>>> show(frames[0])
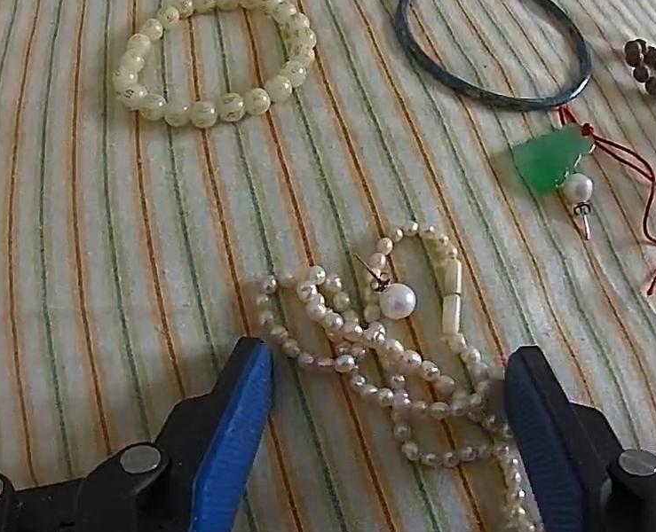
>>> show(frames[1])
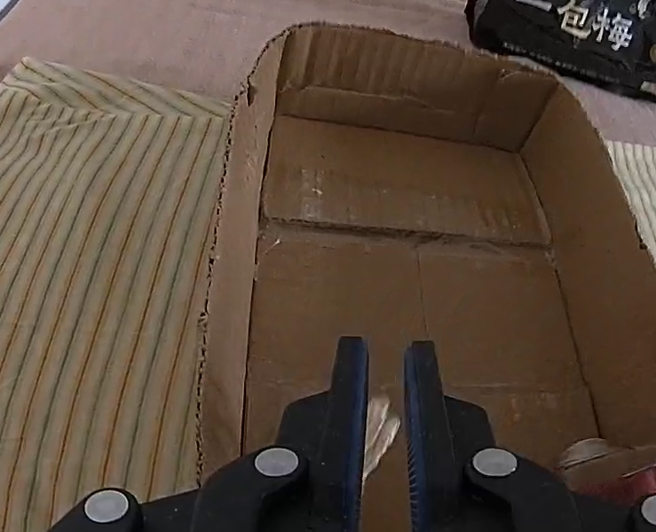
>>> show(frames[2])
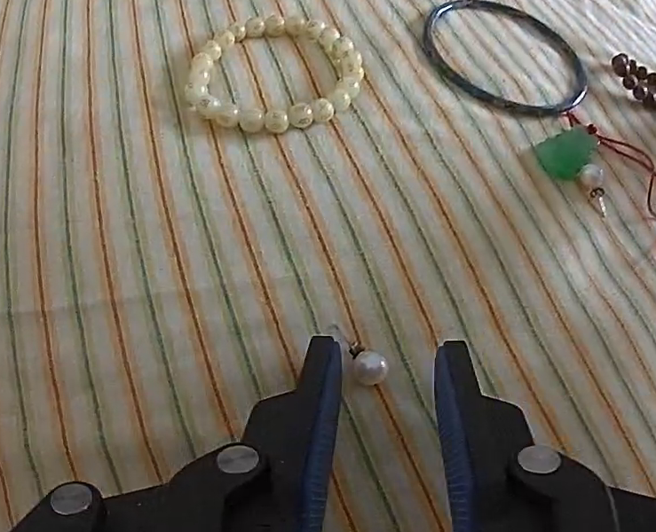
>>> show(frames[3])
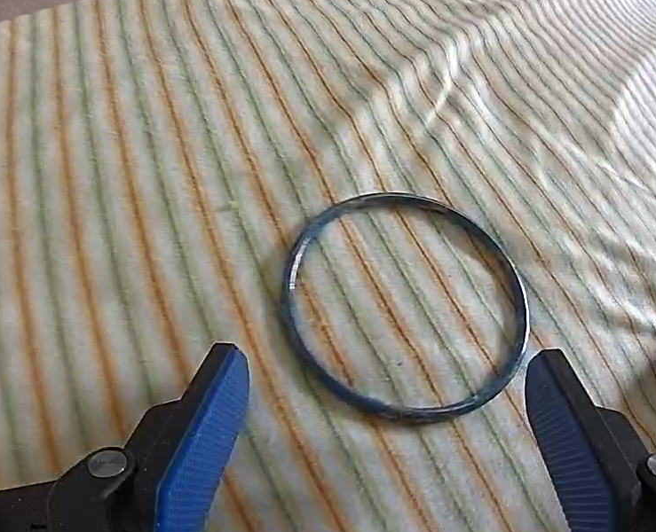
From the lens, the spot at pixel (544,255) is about 6.5 in away.
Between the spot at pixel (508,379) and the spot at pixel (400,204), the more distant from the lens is the spot at pixel (400,204).
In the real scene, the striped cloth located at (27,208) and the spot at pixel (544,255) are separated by 6.3 in, point to point.
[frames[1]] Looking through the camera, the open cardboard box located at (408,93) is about 11.6 in away.
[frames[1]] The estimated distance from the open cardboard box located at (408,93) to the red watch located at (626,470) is 8.9 in.
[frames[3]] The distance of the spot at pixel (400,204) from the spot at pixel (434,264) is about 0.9 in.
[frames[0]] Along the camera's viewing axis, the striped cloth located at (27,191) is 5.2 in out.
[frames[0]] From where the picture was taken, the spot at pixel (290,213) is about 5.3 in away.
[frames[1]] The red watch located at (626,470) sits 6.0 in from the camera.
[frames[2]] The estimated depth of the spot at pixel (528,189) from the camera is 6.5 in.
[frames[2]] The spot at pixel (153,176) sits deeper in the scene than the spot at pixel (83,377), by 1.2 in.
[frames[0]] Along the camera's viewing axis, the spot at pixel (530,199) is 5.7 in out.
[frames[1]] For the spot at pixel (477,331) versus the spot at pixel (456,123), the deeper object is the spot at pixel (456,123).
